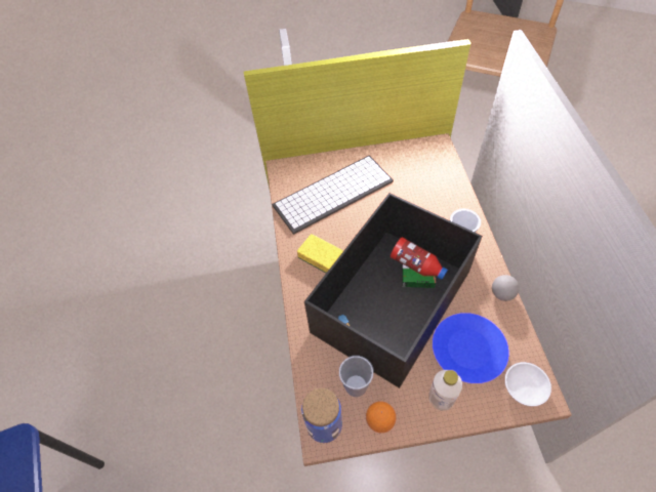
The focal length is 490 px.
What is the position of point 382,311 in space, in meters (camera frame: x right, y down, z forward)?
(0.142, 0.168, 1.267)

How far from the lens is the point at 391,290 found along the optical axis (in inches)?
51.16

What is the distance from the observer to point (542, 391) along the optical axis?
1126mm

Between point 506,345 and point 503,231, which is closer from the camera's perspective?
point 506,345

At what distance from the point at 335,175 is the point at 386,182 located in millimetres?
160

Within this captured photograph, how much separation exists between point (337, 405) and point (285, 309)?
0.36 metres

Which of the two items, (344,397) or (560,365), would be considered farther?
(560,365)

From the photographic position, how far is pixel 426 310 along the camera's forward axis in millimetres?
1262

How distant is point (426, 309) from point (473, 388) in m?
0.23

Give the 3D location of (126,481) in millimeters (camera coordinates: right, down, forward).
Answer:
(-678, 791, 1649)

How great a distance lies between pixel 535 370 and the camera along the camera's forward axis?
3.760 ft

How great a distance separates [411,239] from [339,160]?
0.39 m

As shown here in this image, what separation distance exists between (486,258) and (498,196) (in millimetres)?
393

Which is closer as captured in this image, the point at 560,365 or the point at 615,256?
the point at 615,256

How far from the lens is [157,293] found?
2.06 meters

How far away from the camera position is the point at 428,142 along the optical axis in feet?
5.27

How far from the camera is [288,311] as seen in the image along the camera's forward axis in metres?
1.28

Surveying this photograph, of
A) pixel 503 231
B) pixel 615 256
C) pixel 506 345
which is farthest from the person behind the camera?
pixel 503 231

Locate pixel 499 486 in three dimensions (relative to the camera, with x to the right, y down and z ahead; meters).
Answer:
(0.556, 0.778, 1.587)

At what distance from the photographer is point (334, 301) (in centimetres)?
128.5

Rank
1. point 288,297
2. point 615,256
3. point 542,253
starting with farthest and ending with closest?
point 542,253 > point 288,297 > point 615,256

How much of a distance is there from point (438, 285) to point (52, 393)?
1494mm

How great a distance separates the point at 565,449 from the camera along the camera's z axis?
146.4 centimetres
